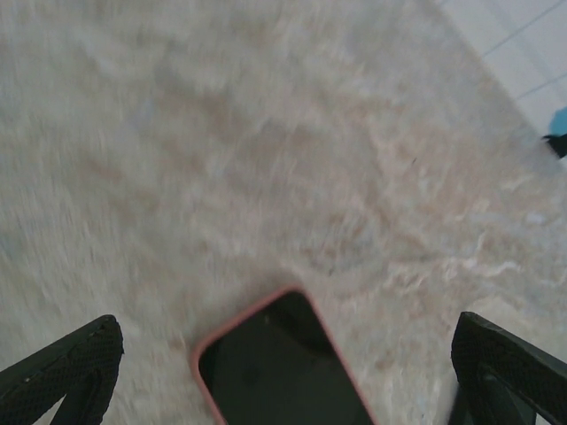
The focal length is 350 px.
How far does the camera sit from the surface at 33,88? 166 mm
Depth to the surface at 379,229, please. 252 mm
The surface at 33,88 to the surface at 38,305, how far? 104 mm
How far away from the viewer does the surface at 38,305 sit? 146 mm
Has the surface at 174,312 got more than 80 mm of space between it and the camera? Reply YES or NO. YES
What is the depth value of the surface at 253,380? 171 mm
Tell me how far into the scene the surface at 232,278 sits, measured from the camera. 190 mm
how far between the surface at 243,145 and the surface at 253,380 132 mm
